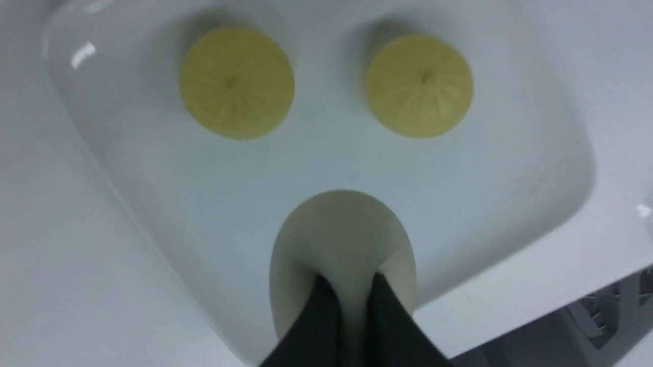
Do you think the plate at 510,203 or the spot at 222,21 is closer to the camera?
Answer: Comparing the plate at 510,203 and the spot at 222,21, the smaller distance from the camera belongs to the spot at 222,21.
Please tell me the depth of the spot at 221,318 as seen from the camera.
Answer: The z-distance from the camera to the spot at 221,318 is 10.8 inches.
what's the real distance the plate at 510,203 to the spot at 83,274
Answer: distance from the plate at 510,203 to the spot at 83,274 is roughly 10.0 inches
please estimate depth for the spot at 601,208
Answer: From the lens, the spot at 601,208 is about 11.6 inches away.
I'd like to know the distance between the spot at 306,38 and the spot at 222,21.
Answer: Straight-line distance, the spot at 306,38 to the spot at 222,21: 1.8 inches.
How far is the spot at 440,213 from where the picture was taken?
Answer: From the look of it, the spot at 440,213 is 11.0 inches from the camera.
Report the depth value at the spot at 83,274.
Answer: The scene depth at the spot at 83,274 is 10.2 inches.
